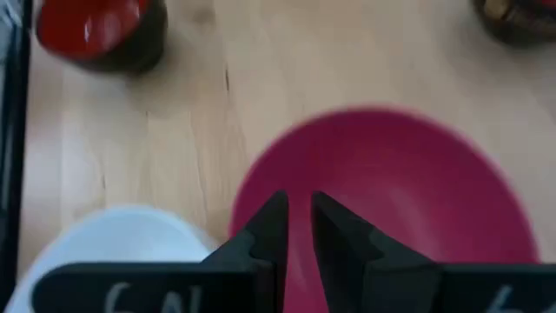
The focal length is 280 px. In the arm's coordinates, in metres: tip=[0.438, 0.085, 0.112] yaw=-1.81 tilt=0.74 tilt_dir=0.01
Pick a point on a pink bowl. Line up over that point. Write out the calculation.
Pink bowl: pixel (391, 164)
Spot straight below the gripper: (323, 231)
Gap right in the picture ≈ 0.050 m
Gap up in the picture ≈ 0.040 m
Picture right, in the arm's axes = (cos(yaw), sin(yaw)) = (cos(-1.81), sin(-1.81)) = (-0.237, -0.972)
Picture up, in the arm's axes = (-sin(yaw), cos(yaw)) = (0.972, -0.237)
Move = gap right × picture right + gap up × picture up = 0.050 × (-0.237, -0.972) + 0.040 × (0.972, -0.237) = (0.027, -0.058) m
New position = tip + move = (0.438, 0.085) + (0.027, -0.058) = (0.465, 0.027) m
Distance to move = √(0.027² + (-0.058)²) = 0.064 m
Lined up already (within 0.02 m)? 0.064 ≥ 0.02, so no
